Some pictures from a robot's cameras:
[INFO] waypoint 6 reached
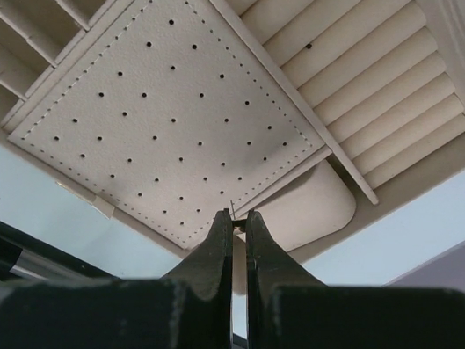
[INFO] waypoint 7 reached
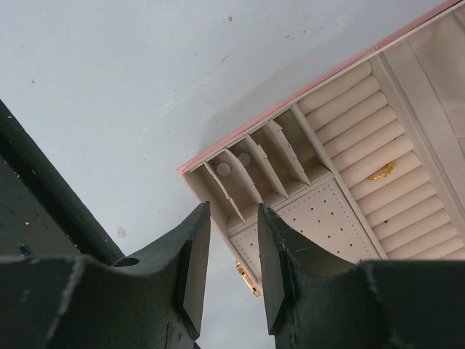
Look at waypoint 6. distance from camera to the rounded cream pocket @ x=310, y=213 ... 184 millimeters.
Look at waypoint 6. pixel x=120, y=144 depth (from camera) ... 152 millimeters.
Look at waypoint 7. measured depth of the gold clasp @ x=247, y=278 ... 241 millimeters.
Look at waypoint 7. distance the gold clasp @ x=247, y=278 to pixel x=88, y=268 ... 222 millimeters.
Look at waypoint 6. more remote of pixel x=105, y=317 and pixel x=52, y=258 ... Pixel x=52, y=258.
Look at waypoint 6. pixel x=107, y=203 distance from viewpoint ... 166 millimeters.
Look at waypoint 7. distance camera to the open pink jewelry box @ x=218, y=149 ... 216 millimeters.
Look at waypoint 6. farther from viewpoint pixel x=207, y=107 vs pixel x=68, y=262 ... Pixel x=68, y=262.
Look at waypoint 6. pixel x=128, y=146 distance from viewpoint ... 153 millimeters.
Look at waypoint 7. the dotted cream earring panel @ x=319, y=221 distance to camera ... 228 millimeters.
